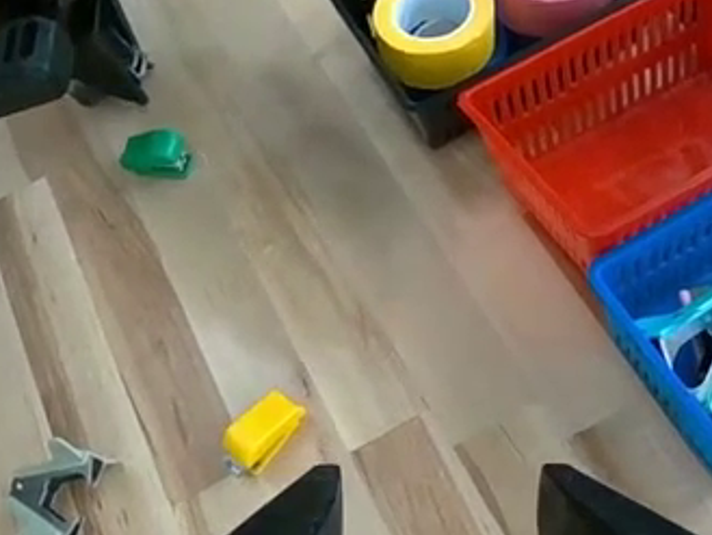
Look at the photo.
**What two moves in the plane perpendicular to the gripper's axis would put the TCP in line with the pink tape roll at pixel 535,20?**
right 6.7 cm, up 9.8 cm

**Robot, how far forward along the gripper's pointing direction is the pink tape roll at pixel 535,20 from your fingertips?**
around 30.3 cm

